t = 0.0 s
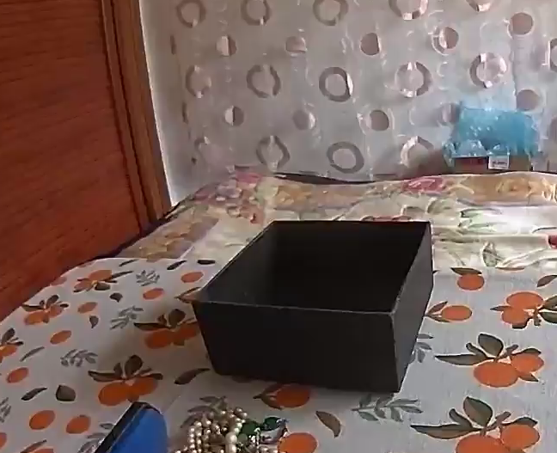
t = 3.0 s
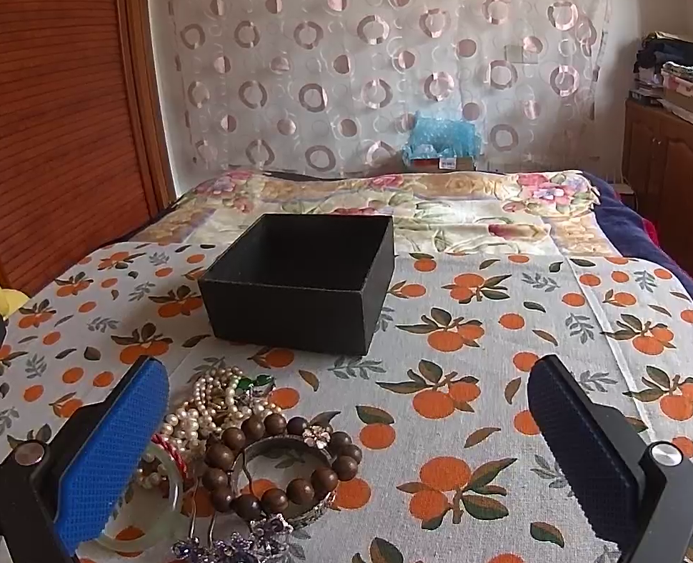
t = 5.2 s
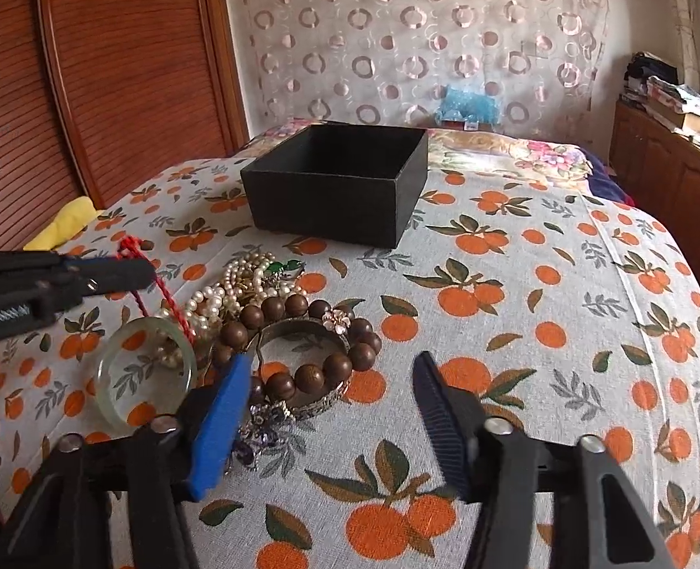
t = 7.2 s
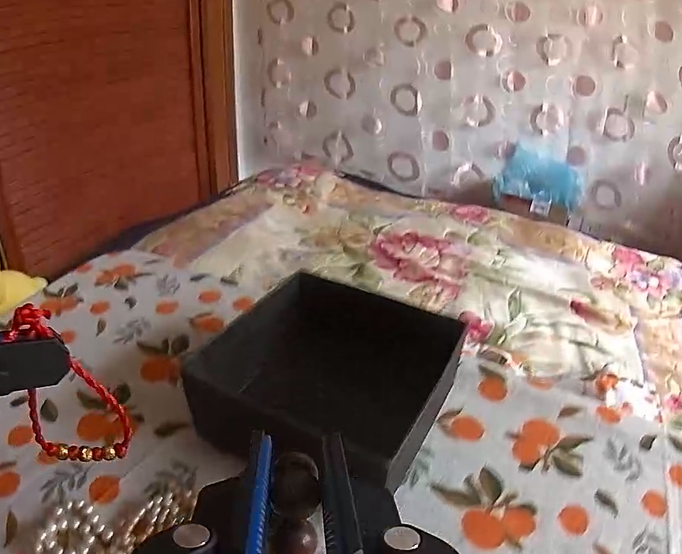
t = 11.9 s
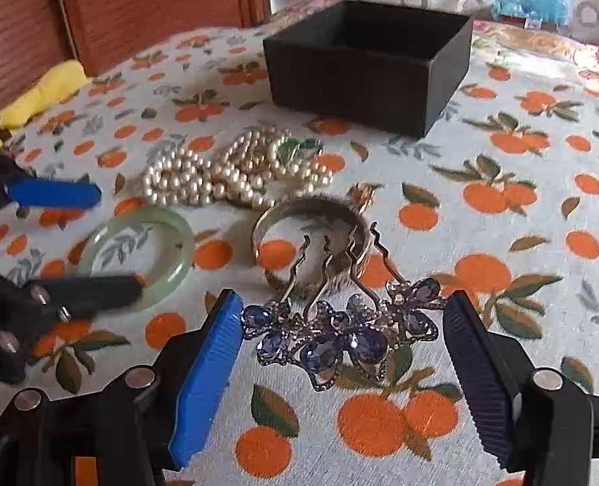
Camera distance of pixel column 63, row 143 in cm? 32 centimetres
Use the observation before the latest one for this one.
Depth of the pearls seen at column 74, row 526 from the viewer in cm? 19 centimetres
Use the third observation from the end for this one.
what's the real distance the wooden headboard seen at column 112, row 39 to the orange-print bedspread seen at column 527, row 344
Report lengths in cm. 120 centimetres
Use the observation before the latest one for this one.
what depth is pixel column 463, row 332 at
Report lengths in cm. 28 centimetres
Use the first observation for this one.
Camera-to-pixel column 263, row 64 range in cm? 226 centimetres
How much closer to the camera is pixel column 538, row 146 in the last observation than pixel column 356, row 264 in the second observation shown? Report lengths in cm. 17 centimetres
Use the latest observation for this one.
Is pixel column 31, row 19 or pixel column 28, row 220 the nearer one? Pixel column 28, row 220
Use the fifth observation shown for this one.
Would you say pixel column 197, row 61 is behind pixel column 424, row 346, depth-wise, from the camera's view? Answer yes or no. Yes
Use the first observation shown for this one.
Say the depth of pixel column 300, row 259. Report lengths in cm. 42 centimetres
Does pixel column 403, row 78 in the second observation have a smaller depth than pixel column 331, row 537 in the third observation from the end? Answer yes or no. No
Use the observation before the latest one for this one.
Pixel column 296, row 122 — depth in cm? 223 centimetres
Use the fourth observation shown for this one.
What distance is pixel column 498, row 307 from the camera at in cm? 94 centimetres
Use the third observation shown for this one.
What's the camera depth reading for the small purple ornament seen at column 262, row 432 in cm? 14 centimetres
